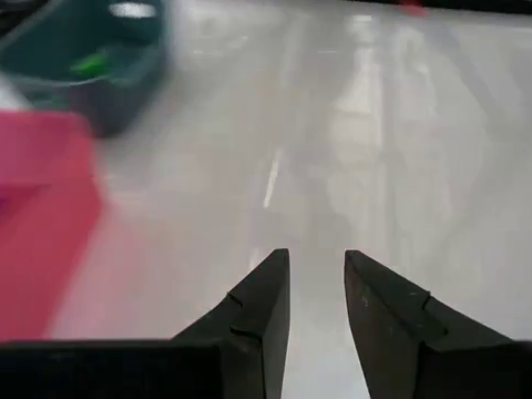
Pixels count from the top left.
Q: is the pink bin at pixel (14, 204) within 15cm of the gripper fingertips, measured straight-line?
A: nope
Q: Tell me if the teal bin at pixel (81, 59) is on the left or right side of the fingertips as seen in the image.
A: left
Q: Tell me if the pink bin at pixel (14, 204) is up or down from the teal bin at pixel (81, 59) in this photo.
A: down
